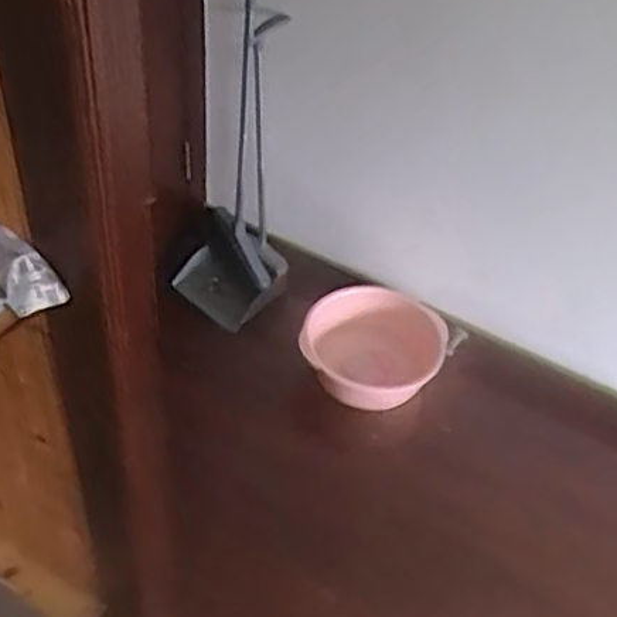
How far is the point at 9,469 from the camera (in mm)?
1304

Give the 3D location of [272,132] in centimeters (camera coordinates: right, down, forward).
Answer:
(-8.0, -38.9, 188.6)

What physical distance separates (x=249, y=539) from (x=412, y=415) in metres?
0.464

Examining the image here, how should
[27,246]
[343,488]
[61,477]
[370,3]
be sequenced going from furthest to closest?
1. [343,488]
2. [370,3]
3. [61,477]
4. [27,246]

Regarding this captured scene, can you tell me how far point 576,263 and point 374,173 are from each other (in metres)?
0.540

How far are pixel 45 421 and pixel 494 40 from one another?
1.237 m

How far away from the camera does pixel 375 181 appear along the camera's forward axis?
78.17 inches

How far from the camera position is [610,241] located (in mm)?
2022

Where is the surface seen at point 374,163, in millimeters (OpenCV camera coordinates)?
(151, -333, 1956)

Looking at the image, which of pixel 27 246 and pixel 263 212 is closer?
pixel 27 246

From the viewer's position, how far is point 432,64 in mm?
1835

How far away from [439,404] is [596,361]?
443 mm

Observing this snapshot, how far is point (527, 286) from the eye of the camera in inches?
82.21

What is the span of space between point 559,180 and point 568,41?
0.315m

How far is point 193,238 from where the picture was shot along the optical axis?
210.8 centimetres

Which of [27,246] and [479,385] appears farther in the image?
[479,385]

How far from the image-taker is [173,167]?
2.029m

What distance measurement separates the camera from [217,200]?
2098 mm

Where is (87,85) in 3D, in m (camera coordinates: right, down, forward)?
(-0.175, -0.176, 0.676)

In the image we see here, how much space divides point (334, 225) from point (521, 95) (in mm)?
516

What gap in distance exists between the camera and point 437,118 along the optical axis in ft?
6.253

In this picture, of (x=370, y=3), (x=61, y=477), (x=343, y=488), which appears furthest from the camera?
(x=343, y=488)

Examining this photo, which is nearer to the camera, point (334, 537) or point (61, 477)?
point (61, 477)
